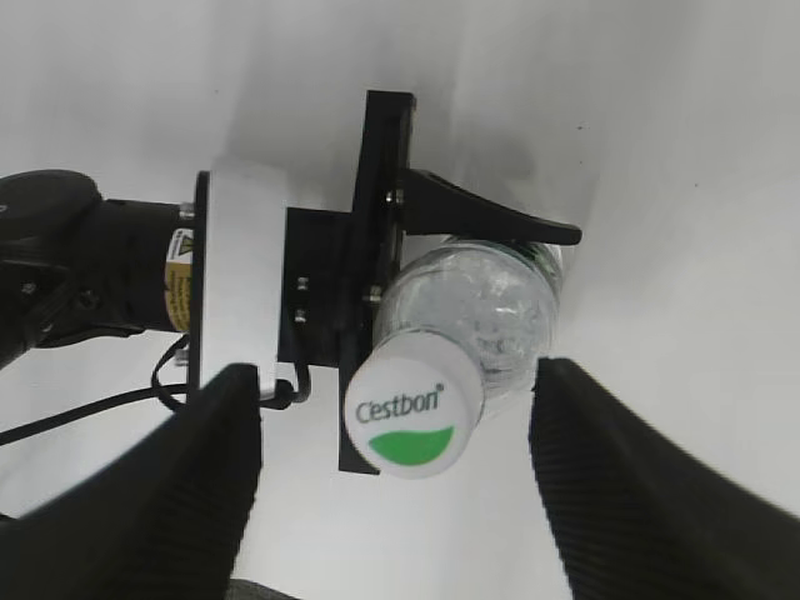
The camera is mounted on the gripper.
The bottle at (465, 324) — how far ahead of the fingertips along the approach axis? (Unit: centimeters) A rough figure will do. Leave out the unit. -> 6
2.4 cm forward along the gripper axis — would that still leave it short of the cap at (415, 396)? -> No
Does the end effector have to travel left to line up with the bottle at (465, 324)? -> No
